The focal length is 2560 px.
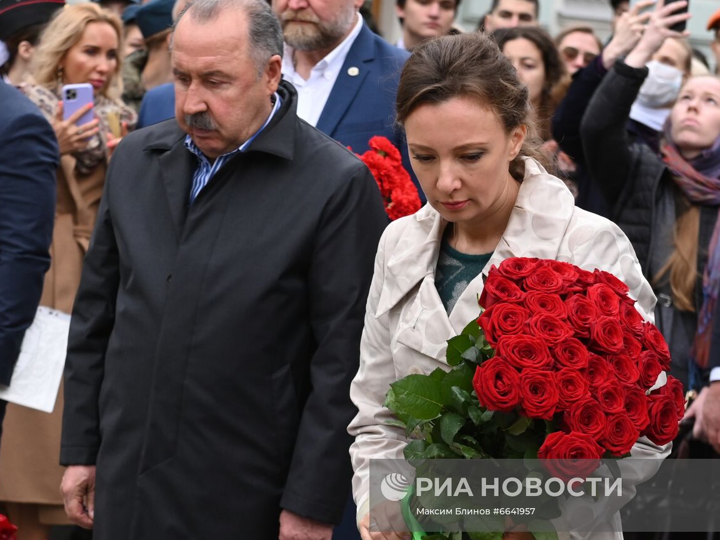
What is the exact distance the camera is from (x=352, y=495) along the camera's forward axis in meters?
7.29

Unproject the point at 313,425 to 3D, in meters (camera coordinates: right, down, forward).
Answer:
(-0.12, 0.42, 6.85)

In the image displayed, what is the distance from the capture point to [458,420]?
4.91m

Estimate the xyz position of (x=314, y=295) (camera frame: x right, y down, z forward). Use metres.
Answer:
(-0.12, 0.07, 6.98)

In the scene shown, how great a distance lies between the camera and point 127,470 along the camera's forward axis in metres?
7.03

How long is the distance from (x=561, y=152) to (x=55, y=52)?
2.42 m

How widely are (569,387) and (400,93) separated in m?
1.14

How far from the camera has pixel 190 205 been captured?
23.4 feet

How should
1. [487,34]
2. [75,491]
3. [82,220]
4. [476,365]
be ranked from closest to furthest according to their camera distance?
[476,365]
[487,34]
[75,491]
[82,220]

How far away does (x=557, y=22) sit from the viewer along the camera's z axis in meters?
28.0

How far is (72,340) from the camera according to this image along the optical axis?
24.8 feet

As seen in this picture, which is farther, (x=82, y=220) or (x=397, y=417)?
(x=82, y=220)

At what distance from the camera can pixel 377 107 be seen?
925 centimetres

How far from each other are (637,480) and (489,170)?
0.77 meters

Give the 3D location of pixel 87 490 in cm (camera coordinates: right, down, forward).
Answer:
(-80, 65, 751)

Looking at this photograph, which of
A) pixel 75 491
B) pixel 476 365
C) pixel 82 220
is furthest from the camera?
pixel 82 220

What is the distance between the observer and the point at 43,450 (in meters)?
11.2

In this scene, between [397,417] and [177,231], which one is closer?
[397,417]

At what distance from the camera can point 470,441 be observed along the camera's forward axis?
4911 mm

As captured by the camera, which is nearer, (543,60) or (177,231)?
(177,231)

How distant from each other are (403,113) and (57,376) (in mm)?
3582

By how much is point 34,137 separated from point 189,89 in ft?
7.06

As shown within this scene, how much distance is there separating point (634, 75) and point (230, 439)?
4120mm
